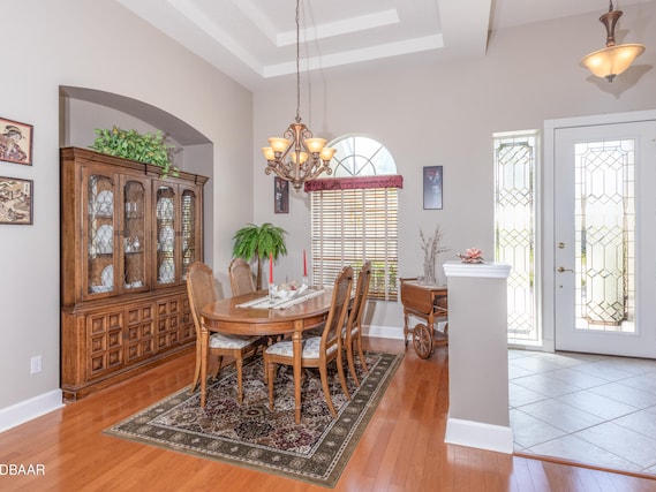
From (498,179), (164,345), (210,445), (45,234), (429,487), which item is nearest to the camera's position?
(429,487)

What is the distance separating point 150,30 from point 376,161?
2899mm

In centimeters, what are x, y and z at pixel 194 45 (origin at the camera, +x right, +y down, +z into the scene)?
(-146, -219, 410)

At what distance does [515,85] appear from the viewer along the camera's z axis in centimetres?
431

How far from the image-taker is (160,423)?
101 inches

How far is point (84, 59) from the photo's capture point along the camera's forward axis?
3.07 m

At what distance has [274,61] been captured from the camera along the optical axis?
483 cm

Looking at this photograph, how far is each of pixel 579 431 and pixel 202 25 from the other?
184 inches

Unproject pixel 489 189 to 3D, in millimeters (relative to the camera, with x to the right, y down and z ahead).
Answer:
(1873, -655, 4398)

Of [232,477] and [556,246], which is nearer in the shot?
[232,477]

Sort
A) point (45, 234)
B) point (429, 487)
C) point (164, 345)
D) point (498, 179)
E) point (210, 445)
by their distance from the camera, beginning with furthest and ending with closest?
1. point (498, 179)
2. point (164, 345)
3. point (45, 234)
4. point (210, 445)
5. point (429, 487)

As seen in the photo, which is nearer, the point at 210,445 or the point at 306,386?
the point at 210,445

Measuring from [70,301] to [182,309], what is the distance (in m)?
1.24

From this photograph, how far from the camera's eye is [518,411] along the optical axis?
2.79 meters

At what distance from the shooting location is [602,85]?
4017 millimetres

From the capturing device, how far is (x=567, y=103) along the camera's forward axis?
13.5ft

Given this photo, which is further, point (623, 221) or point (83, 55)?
point (623, 221)

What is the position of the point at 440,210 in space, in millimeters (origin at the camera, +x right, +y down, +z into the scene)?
(1373, -434, 4598)

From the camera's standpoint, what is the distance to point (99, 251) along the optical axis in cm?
316

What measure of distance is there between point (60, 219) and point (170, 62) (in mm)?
2053

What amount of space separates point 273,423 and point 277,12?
3909 millimetres

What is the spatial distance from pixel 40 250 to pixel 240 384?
180 centimetres

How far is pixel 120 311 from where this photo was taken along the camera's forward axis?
10.7 ft
